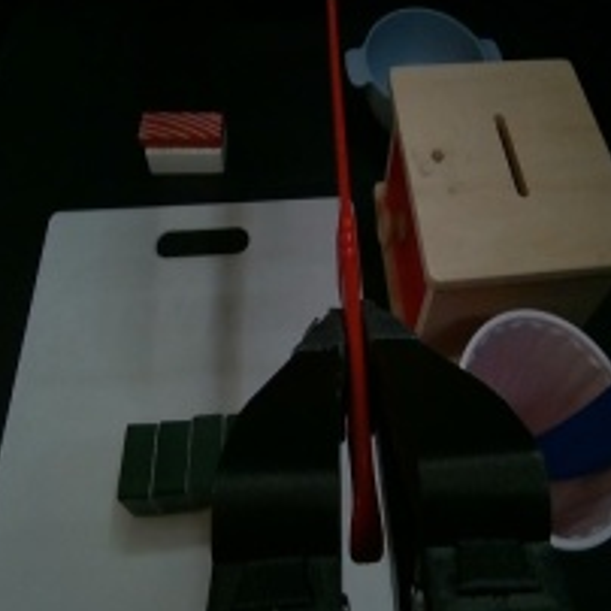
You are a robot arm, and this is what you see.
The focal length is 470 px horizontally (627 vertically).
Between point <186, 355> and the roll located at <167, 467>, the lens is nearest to the roll located at <167, 467>.
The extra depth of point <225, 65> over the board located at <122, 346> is 141mm.
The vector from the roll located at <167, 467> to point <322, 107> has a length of 305mm.
